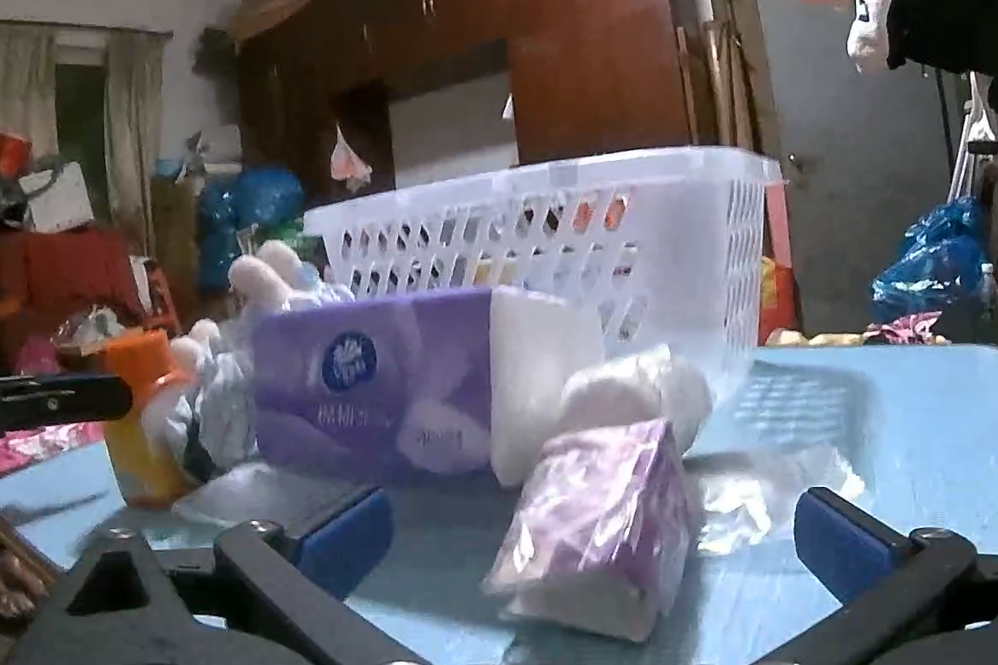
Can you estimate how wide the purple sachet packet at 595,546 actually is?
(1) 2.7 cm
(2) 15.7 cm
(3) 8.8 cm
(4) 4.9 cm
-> 4
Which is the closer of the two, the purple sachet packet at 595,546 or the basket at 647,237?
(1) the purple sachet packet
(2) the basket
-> 1
